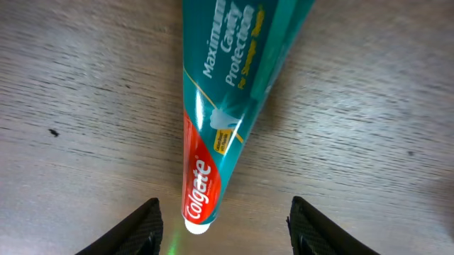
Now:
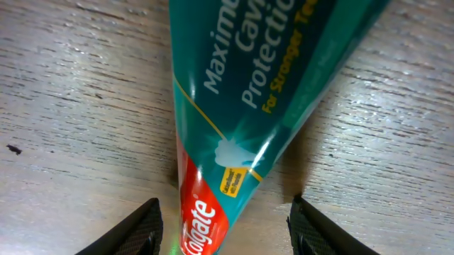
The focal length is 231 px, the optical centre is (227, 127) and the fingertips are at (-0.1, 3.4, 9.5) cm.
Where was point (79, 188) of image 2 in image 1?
[98, 168]
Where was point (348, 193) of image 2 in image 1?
[314, 164]
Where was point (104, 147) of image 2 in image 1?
[125, 129]
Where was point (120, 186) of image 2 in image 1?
[133, 165]
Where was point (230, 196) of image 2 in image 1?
[221, 153]
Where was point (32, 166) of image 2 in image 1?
[63, 149]
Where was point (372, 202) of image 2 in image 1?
[334, 172]
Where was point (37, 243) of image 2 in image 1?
[47, 234]
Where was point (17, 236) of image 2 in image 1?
[30, 226]
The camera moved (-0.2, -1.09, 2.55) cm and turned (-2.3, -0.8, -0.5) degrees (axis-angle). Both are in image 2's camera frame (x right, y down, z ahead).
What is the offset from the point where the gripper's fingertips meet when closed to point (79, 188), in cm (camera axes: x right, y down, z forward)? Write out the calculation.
Same point in image 1: (98, 168)
Lens distortion: small
Corrected for the turn = (98, 168) rotated by (2.3, 0.8, 0.5) degrees = (103, 157)
Shift in y = 157 − 188 = -31 px
Pixels from centre = 157 − 127 = 30 px
Depth = (focal length × move down − pixels from centre × move ahead) / shift = (231 × (-1.09) − 30 × 2.55) / (-31) = (-251.79 − 76.5) / (-31) = -328.29 / (-31) = 10.6 cm
Right of the camera = (x − centre x) × depth / focal length = (79 − 227) × 10.6 / 231 = -6.8 cm
Down from the camera = (y − centre y) × depth / focal length = (188 − 127) × 10.6 / 231 = 2.8 cm
Offset = (right, down, depth) − fingertips = (-6.8, 2.8, 10.6) − (-0.1, 3.4, 9.5) = (-6.7, -0.6, 1.1) cm
Would closing now pinch that exact spot? no
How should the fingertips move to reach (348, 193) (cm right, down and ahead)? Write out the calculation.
Same point in image 1: (314, 164)
Lens distortion: small
Corrected for the turn = (314, 164) rotated by (2.3, 0.8, 0.5) degrees = (317, 155)
Shift in y = 155 − 193 = -38 px
Pixels from centre = 155 − 127 = 28 px
Depth = (focal length × move down − pixels from centre × move ahead) / shift = (231 × (-1.09) − 28 × 2.55) / (-38) = (-251.79 − 71.4) / (-38) = -323.19 / (-38) = 8.5 cm
Right of the camera = (x − centre x) × depth / focal length = (348 − 227) × 8.5 / 231 = 4.5 cm
Down from the camera = (y − centre y) × depth / focal length = (193 − 127) × 8.5 / 231 = 2.4 cm
Offset = (right, down, depth) − fingertips = (4.5, 2.4, 8.5) − (-0.1, 3.4, 9.5) = (4.6, -1.0, -1.0) cm
Would closing now pinch that exact spot? maybe
